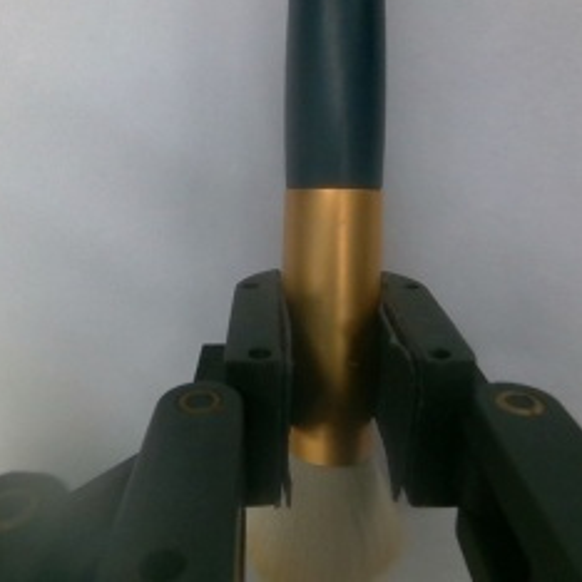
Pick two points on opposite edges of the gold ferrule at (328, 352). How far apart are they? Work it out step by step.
True size ≈ 4.2 cm
Edge pixels: (324, 464), (334, 190)
Size in the image = √((334 − 324)² + (464 − 190)²) = 274 px
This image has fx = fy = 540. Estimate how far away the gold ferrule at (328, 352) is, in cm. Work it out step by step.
Depth = focal length × true size ÷ size in the image = 540 × 4.2 ÷ 274 = 8.3 cm
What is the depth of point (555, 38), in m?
0.104
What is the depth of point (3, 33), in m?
0.113
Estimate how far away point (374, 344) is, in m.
0.081
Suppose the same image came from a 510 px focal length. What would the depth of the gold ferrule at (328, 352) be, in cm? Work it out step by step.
Depth = focal length × true size ÷ size in the image = 510 × 4.2 ÷ 274 = 7.8 cm
